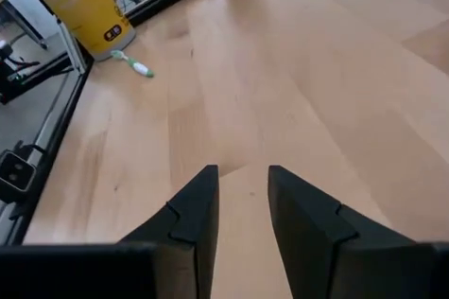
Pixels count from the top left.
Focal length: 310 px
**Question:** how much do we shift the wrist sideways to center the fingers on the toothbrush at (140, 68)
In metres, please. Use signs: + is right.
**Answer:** -0.13

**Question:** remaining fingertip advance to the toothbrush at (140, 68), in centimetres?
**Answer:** 39

